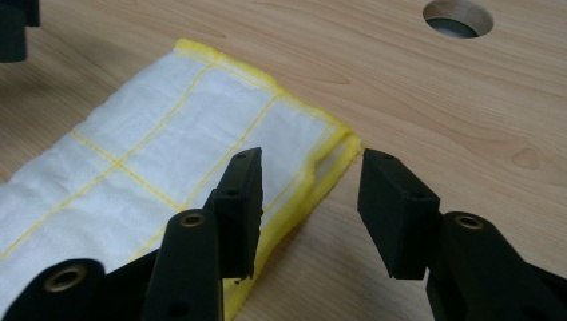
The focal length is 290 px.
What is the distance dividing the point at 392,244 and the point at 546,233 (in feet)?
0.353

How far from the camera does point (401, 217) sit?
73 millimetres

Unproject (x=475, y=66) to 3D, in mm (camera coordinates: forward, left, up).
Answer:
(191, -127, 62)

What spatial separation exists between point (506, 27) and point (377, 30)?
92mm

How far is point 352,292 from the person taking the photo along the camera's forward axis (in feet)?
0.405

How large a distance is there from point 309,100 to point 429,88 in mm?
76

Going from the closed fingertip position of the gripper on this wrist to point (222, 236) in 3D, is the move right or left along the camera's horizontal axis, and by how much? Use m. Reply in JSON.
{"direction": "left", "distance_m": 0.024}

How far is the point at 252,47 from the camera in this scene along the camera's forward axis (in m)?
0.207

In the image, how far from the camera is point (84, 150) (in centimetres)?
15.3

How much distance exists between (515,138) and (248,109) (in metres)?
0.151

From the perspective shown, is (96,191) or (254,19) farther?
(254,19)

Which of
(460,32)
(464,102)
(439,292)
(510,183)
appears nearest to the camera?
(439,292)

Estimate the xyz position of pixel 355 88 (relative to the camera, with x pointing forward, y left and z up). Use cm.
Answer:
(18.3, -4.5, 4.5)

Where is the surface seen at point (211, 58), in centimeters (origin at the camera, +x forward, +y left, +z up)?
(18.1, 4.4, 6.4)

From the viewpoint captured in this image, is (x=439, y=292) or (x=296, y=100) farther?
(x=296, y=100)

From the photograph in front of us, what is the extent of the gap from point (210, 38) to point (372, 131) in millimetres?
137

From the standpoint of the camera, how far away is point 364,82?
0.186 m

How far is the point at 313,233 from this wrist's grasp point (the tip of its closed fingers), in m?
0.038

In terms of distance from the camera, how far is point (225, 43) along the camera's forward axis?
0.691 feet

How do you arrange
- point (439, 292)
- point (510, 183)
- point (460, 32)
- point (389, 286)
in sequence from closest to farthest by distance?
point (439, 292) < point (389, 286) < point (510, 183) < point (460, 32)

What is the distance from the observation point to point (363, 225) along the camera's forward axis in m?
0.138

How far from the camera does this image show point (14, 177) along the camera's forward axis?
14.7 cm

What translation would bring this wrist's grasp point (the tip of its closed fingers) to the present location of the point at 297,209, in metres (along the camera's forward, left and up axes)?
(0.023, 0.002, -0.016)

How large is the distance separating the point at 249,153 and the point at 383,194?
4.4cm

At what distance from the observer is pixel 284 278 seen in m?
0.127

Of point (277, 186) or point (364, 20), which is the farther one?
point (364, 20)

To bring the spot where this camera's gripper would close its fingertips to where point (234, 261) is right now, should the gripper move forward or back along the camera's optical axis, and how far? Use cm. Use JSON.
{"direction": "back", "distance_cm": 3.7}
